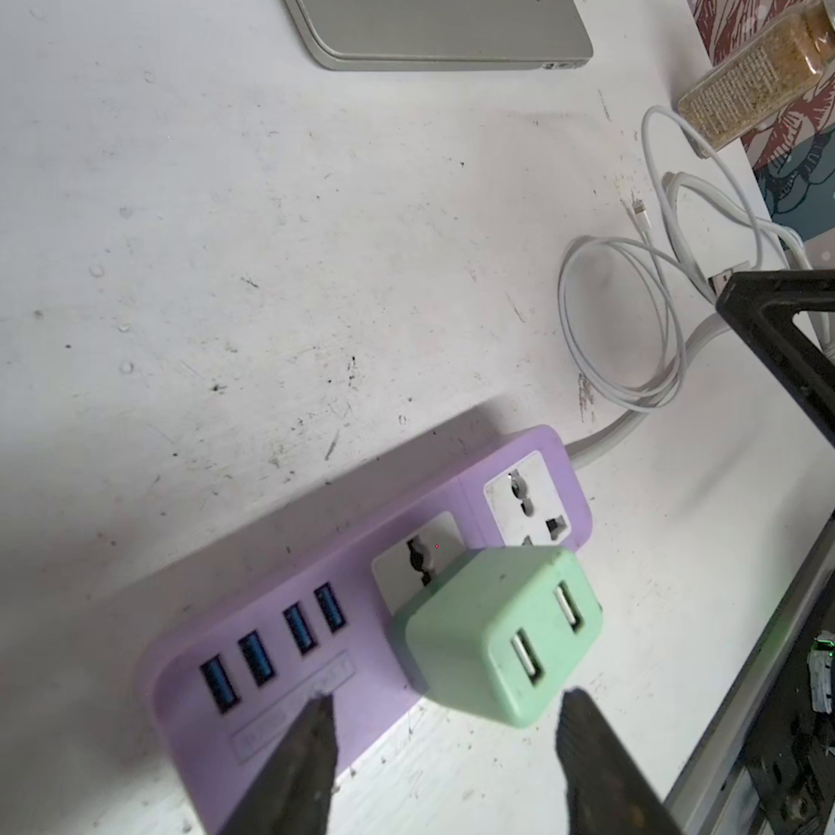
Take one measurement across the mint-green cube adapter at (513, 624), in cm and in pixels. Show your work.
Actual size ≈ 5.3 cm
Opposite edges: (429, 699), (580, 565)
Apparent size = √((580 − 429)² + (699 − 565)²) = 202 px
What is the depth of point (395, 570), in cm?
15.3
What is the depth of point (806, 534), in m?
0.38
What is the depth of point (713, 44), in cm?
53.4
